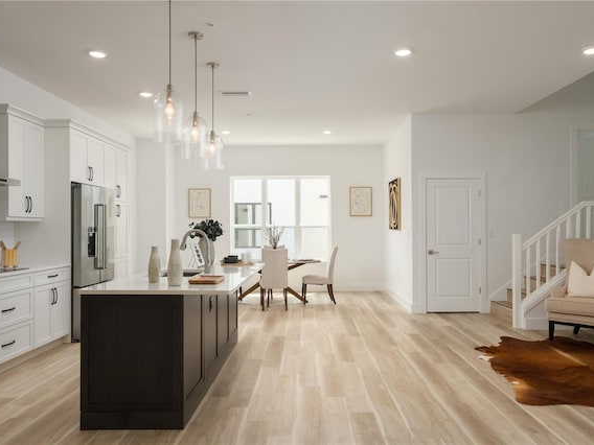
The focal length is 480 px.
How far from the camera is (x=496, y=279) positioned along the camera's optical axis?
670 cm

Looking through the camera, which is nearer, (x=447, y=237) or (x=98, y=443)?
(x=98, y=443)

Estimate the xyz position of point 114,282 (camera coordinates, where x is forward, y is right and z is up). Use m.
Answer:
(3.30, -1.24, -0.41)

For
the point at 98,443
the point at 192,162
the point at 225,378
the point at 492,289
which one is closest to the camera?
the point at 98,443

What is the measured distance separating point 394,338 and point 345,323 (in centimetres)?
102

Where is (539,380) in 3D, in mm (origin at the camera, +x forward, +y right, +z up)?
(3723, 1886, -1234)

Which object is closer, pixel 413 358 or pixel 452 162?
pixel 413 358

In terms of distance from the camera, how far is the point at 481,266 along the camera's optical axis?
667 centimetres

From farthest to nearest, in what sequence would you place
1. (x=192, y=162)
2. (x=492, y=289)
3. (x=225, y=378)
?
(x=192, y=162) → (x=492, y=289) → (x=225, y=378)

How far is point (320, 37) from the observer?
3.96 metres

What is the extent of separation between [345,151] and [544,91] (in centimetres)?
405

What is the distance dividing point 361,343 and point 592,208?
4519 millimetres

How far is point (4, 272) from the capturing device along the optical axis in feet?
13.7

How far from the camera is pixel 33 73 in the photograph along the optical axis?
489 centimetres

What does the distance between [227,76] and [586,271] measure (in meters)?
4.38

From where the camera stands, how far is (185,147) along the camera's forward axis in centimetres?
366

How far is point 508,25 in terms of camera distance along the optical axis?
12.3ft

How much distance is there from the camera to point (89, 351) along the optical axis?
292 cm

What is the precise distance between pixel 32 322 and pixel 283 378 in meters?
2.47

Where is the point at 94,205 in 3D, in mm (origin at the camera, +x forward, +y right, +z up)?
(5545, -2309, 197)

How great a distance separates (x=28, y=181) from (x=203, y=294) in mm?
3104

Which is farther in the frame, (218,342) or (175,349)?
(218,342)

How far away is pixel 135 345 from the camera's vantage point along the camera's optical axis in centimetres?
291
